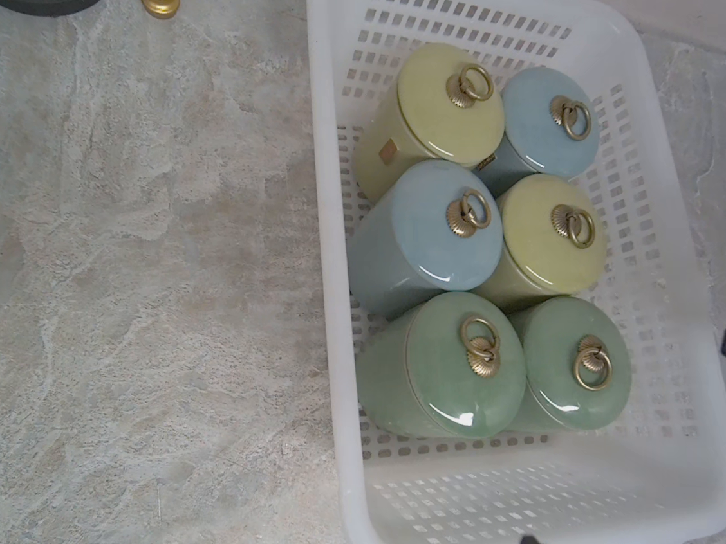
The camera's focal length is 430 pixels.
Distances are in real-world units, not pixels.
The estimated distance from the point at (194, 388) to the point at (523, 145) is 10.5 in.
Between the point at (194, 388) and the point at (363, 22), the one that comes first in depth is the point at (194, 388).
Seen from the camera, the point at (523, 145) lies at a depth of 12.1 in.
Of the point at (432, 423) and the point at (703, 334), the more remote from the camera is the point at (703, 334).
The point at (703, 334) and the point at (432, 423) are 8.1 in apart.
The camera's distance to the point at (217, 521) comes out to 10.1 in.
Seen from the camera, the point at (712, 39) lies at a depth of 24.2 in.
